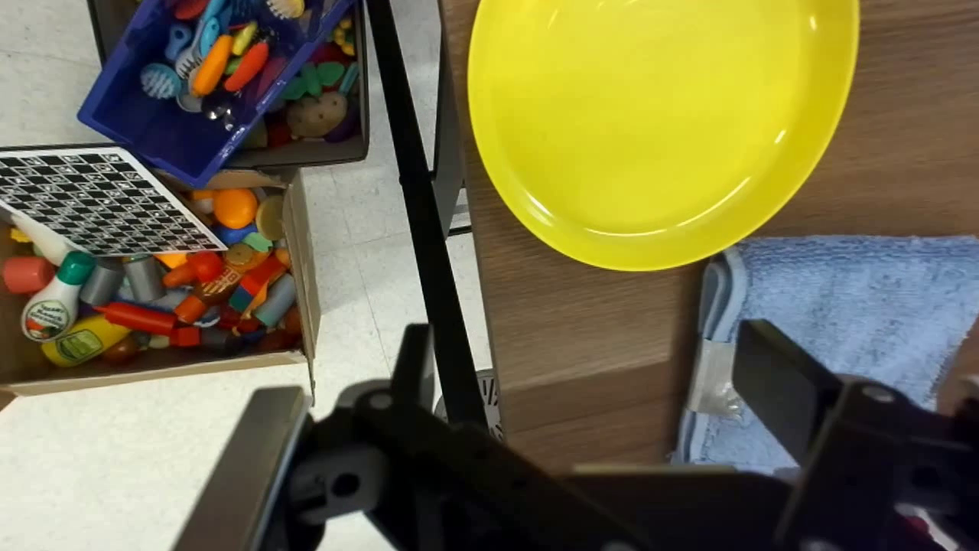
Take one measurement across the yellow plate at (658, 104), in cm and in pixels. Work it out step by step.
Real size ≈ 16.8 cm
Edges: (475, 135), (831, 135)
Apparent size = 831 − 475 = 356 px
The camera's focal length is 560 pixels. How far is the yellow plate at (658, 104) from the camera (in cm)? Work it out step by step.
Depth = focal length × real size ÷ apparent size = 560 × 16.8 ÷ 356 = 26.4 cm
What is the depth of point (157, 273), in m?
0.845
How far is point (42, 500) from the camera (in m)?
1.056
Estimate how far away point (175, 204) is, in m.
0.676
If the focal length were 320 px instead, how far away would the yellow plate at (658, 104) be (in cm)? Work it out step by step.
Depth = focal length × real size ÷ apparent size = 320 × 16.8 ÷ 356 = 15.1 cm
